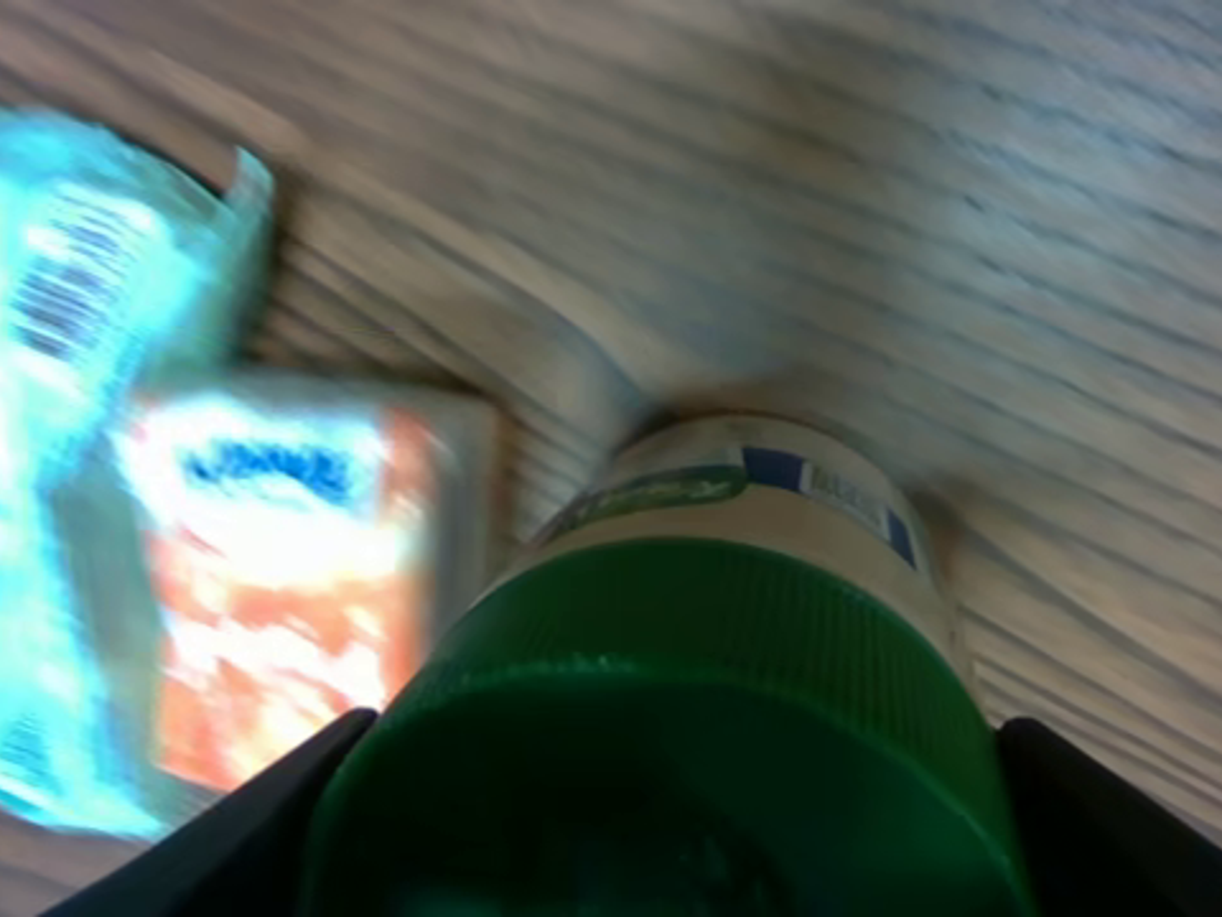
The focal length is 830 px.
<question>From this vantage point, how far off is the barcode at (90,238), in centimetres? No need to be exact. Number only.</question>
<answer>12</answer>
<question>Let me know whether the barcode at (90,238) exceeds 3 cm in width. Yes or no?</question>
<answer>No</answer>
